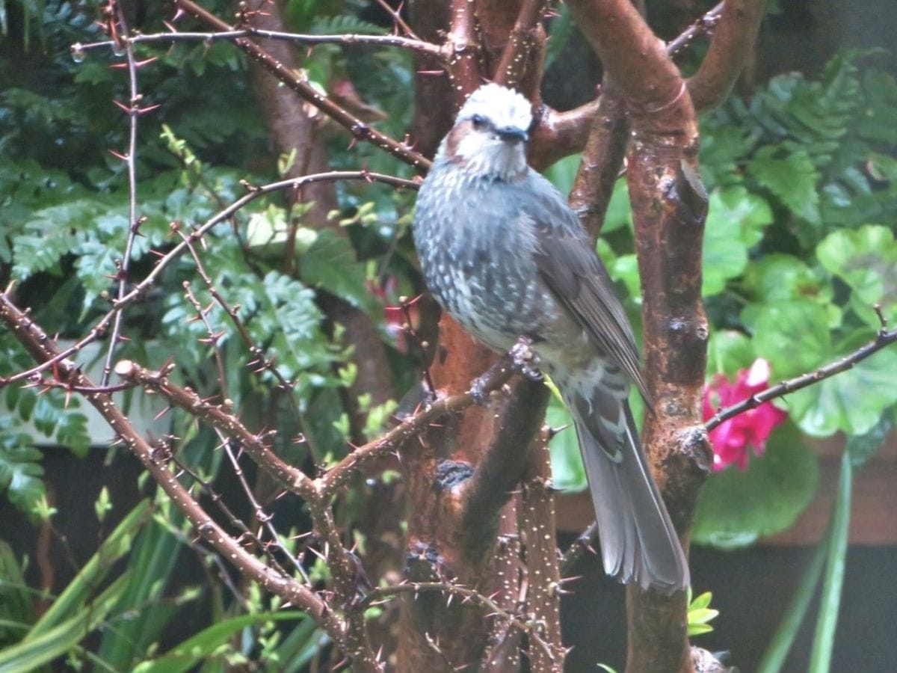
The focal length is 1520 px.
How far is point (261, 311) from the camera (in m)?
0.947
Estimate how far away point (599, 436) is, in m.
0.773
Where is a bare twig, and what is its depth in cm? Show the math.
Position in the image: (273, 36)
Edge pixels: (75, 44), (445, 52)
Size in pixels = √((445 - 75)² + (52 - 44)²) = 370 px
True size ≈ 17.6 cm
Distance = focal length × true size / size in pixels = 1520 × 17.6 / 370 = 72.3 cm
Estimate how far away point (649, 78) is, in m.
0.635
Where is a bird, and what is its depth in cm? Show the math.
Position in the image: (548, 306)
Edge pixels: (458, 112), (673, 589)
Size in pixels = √((673 - 458)² + (589 - 112)²) = 523 px
True size ≈ 26.7 cm
Distance = focal length × true size / size in pixels = 1520 × 26.7 / 523 = 77.6 cm
